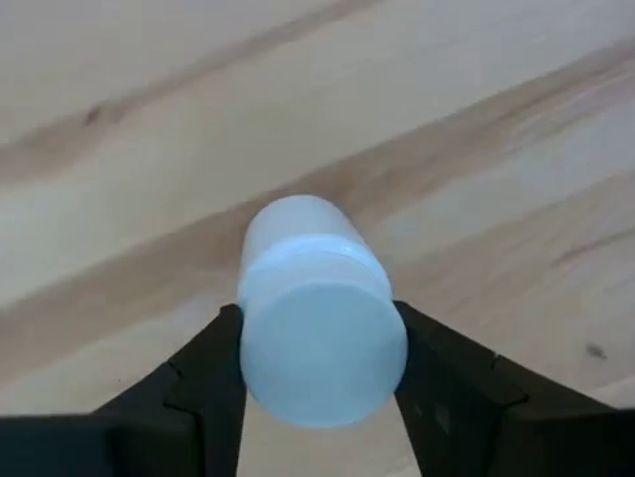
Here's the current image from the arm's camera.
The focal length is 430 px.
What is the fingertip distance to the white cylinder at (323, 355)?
Approx. 2.3 centimetres.

